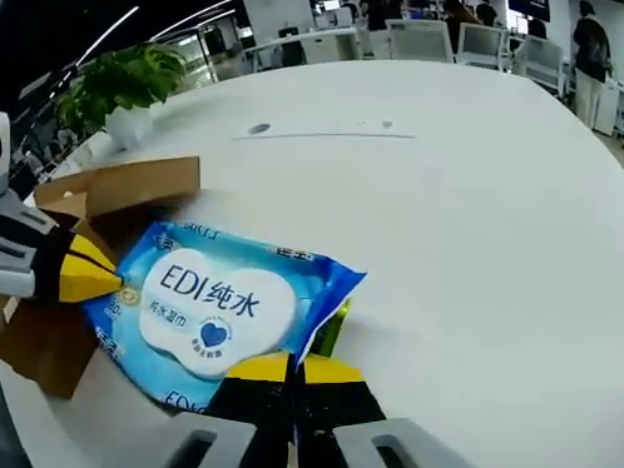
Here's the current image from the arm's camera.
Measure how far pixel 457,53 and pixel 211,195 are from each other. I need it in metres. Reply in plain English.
It's about 2.27 metres.
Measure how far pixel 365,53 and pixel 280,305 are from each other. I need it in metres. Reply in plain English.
It's about 3.04 metres.
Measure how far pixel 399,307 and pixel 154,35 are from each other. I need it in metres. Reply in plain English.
It's about 7.04 metres.
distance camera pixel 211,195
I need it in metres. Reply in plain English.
0.30 metres or so.
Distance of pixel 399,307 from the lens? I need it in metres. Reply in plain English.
Close to 0.16 metres.
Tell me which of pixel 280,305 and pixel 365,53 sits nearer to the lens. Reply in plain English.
Pixel 280,305, by the look of it.
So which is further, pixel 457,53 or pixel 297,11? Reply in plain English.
Pixel 297,11 is farther.
